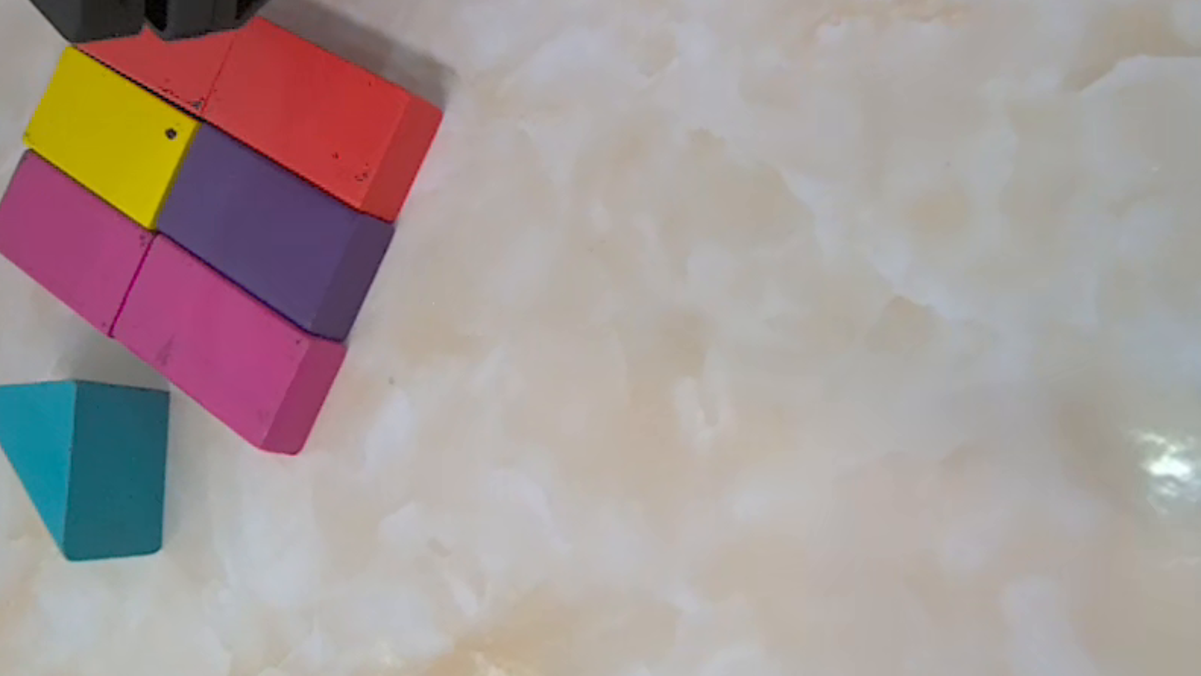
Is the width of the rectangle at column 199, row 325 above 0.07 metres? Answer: No.
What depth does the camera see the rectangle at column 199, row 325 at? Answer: Roughly 257 millimetres from the viewpoint.
